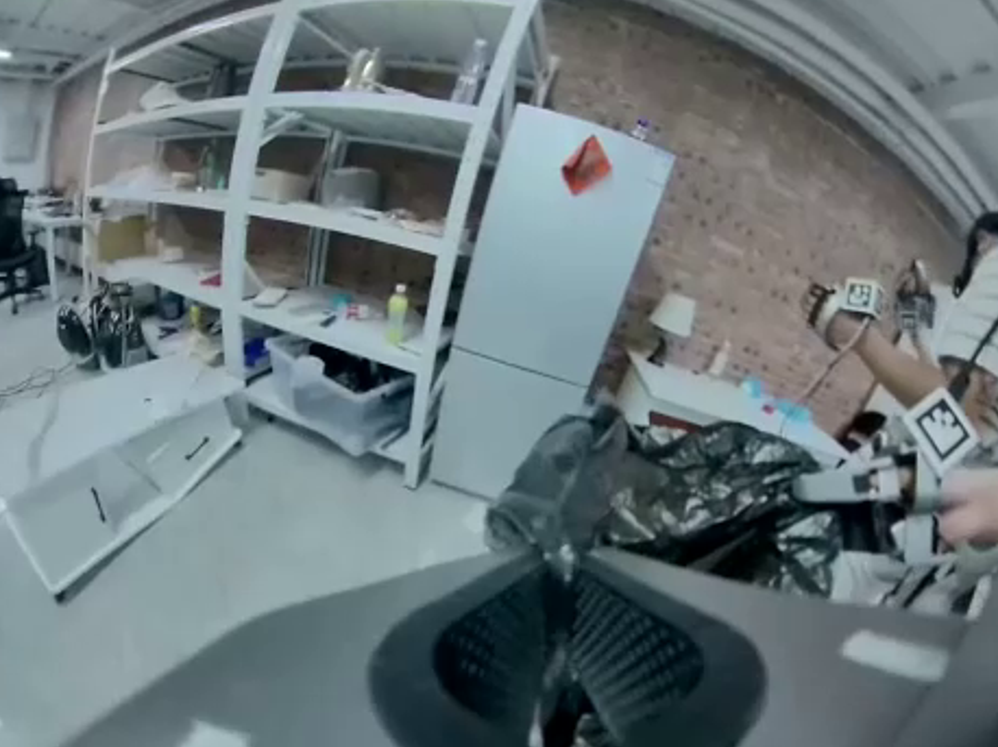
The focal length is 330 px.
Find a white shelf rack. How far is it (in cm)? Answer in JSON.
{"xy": [471, 133], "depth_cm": 82.6}
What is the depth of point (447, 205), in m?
1.49
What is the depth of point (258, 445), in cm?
122.8
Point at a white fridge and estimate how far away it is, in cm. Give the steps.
Location: (554, 260)
Edges: (466, 286), (609, 333)
Apparent size = sqrt((609 - 466)^2 + (333 - 286)^2) = 151 px
Real size ≈ 51.8 cm
Distance = focal length * real size / apparent size = 330 * 51.8 / 151 = 113.2 cm
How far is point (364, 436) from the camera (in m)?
1.21
